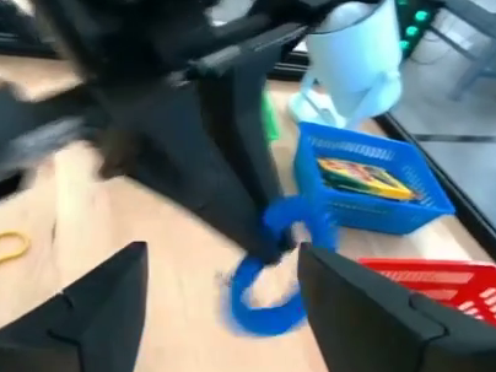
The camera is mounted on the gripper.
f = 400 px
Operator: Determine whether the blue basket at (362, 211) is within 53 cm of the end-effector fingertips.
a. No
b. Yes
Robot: b.
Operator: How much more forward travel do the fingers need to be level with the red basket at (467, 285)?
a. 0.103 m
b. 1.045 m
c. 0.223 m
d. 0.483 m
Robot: c.
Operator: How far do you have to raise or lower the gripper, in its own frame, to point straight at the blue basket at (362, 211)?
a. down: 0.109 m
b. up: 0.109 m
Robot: a.
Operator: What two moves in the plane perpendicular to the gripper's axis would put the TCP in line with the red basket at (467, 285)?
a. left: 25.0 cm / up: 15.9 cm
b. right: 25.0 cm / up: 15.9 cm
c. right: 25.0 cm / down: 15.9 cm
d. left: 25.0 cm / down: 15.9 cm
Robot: c.
